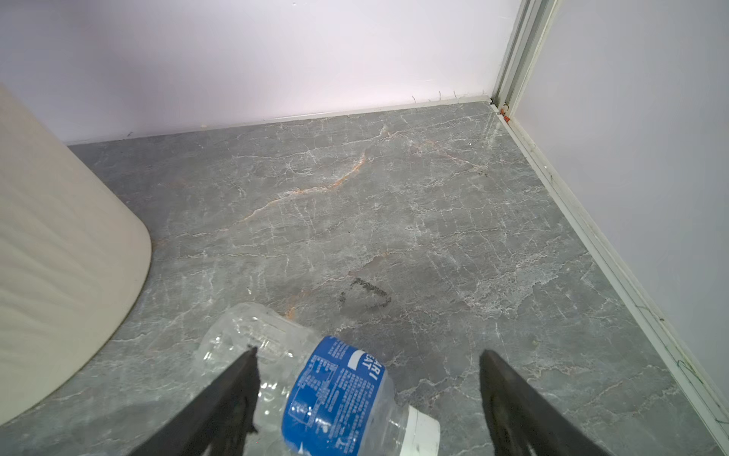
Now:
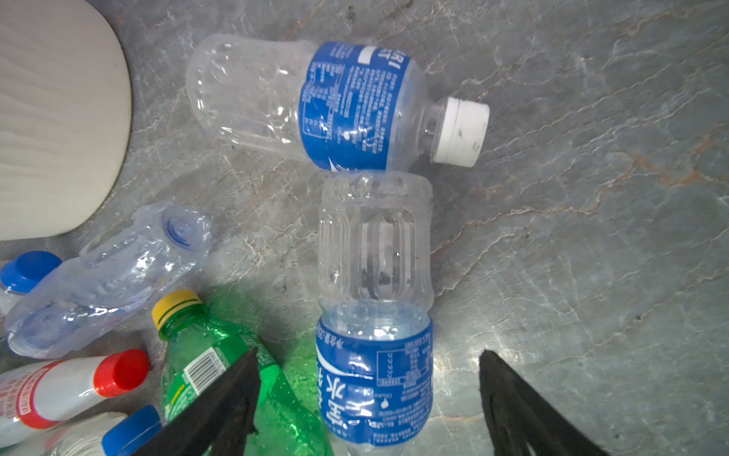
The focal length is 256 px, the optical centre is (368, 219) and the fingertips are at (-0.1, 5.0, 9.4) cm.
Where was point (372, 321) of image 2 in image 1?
out of view
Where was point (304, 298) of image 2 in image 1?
out of view
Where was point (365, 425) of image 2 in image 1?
out of view
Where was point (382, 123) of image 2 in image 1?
[357, 426]
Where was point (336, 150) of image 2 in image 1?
[311, 438]
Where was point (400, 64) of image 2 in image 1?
[377, 375]
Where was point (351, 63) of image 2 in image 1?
[342, 365]
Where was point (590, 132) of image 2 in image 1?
out of view
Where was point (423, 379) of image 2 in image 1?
out of view
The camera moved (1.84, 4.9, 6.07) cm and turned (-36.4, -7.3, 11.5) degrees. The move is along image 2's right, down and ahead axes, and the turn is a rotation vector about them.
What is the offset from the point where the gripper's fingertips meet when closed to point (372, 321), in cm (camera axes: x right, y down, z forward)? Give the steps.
Same point in image 1: out of view, so can't triangulate
Estimated depth ≈ 11.4 cm
Right of the camera ≈ 0.2 cm
Down from the camera ≈ 4.2 cm
From the fingertips = (right, down, depth) - fingertips = (0.2, 4.2, 11.4) - (-0.1, 5.0, 9.4) = (0.3, -0.8, 2.0) cm
If I closed now, would that point be between the fingertips? no
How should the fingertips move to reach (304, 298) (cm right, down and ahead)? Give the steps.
Same point in image 1: out of view, so can't triangulate
Estimated depth ≈ 19.2 cm
Right of the camera ≈ -4.8 cm
Down from the camera ≈ 5.5 cm
From the fingertips = (right, down, depth) - fingertips = (-4.8, 5.5, 19.2) - (-0.1, 5.0, 9.4) = (-4.7, 0.5, 9.8) cm
If I closed now, would that point be between the fingertips? no
